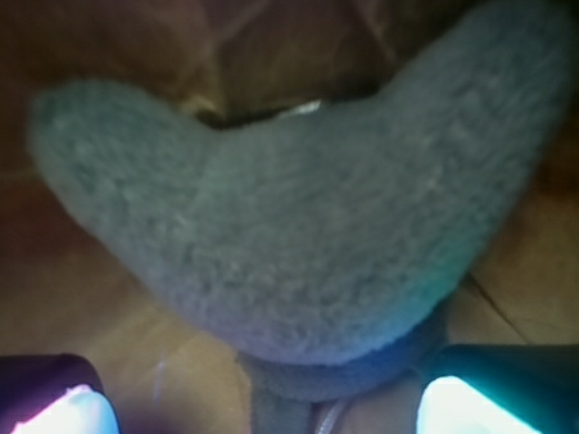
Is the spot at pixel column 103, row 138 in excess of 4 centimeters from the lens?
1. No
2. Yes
2
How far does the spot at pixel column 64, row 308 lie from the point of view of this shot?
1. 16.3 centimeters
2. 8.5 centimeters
2
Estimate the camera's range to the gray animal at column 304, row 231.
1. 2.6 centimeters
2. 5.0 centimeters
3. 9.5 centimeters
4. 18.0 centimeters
2
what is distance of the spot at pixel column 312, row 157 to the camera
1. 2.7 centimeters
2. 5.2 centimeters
2
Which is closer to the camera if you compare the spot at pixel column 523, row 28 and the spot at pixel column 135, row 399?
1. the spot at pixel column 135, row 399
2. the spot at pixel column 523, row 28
2
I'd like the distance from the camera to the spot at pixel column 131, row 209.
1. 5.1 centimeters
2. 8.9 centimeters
1
